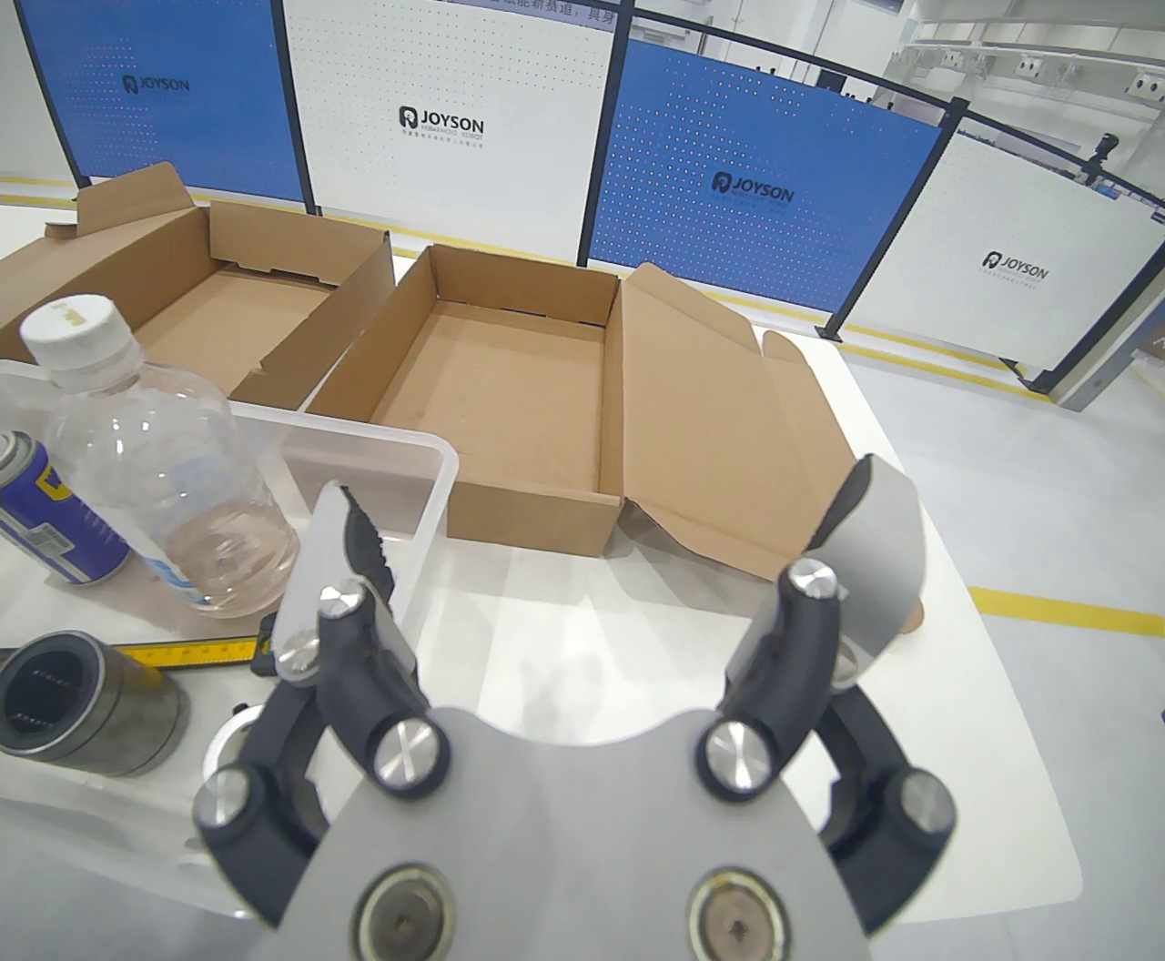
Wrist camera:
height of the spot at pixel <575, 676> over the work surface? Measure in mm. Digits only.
0
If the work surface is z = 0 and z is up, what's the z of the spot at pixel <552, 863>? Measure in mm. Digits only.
215
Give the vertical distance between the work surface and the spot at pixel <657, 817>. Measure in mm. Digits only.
216
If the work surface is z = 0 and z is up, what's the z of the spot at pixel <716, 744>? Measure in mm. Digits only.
219
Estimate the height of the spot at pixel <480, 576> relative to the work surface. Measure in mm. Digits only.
0
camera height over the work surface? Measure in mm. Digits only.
280
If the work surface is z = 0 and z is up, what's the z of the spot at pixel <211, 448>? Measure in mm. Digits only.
124
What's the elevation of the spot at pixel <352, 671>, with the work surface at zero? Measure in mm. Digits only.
204
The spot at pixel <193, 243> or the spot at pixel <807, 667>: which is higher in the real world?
spot at pixel <807, 667>
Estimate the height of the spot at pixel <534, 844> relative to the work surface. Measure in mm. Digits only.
214
